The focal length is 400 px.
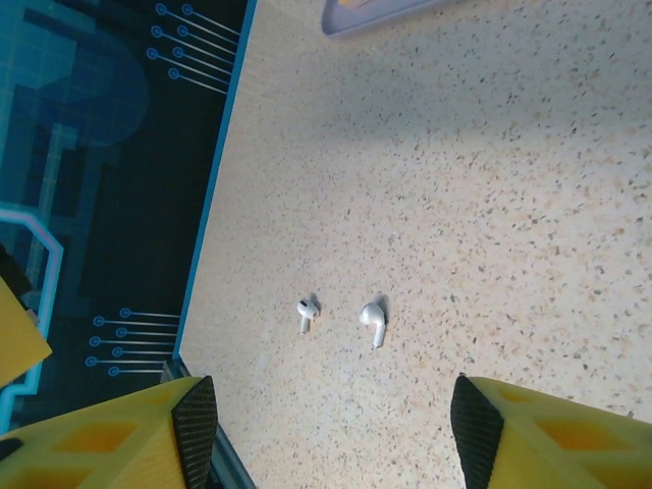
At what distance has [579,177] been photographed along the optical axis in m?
0.200

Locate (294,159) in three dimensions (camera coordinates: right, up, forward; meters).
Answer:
(-0.037, 0.102, 0.456)

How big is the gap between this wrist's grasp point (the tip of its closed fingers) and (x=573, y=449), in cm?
4.9

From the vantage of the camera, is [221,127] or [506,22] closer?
[506,22]

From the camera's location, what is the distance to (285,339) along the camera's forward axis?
0.408 metres

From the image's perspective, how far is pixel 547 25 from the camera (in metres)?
0.228

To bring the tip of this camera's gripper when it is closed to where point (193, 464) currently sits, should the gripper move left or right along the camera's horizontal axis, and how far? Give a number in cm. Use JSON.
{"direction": "left", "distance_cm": 2.8}

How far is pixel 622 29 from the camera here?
19.5 centimetres

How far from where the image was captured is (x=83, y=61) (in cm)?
61.5

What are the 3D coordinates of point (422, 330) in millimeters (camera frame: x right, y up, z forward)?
(63, -55, 267)

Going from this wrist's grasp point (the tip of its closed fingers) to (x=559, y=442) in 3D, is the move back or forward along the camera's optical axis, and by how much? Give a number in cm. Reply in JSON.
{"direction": "back", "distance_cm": 2.4}

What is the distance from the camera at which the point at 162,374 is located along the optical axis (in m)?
0.757

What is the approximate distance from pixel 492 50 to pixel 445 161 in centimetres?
7.5

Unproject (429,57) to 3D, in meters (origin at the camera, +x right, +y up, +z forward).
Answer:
(0.078, 0.146, 0.303)

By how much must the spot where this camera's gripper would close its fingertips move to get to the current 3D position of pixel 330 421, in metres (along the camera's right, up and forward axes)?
(0.001, -0.108, 0.236)

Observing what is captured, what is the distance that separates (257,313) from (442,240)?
0.273 metres

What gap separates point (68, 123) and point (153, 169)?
139mm

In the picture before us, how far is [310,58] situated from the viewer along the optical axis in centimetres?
46.6

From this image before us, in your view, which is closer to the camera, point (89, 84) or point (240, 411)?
point (240, 411)

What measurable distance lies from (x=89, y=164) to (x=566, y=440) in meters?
0.736

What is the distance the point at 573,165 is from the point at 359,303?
0.180 m

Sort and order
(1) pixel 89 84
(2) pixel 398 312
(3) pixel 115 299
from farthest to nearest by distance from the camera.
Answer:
(3) pixel 115 299 → (1) pixel 89 84 → (2) pixel 398 312

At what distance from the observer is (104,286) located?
684 millimetres

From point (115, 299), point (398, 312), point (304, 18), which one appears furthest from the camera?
point (115, 299)

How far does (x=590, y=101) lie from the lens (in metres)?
0.202

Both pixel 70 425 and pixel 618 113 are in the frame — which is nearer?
pixel 70 425

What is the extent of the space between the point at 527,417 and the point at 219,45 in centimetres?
79.6
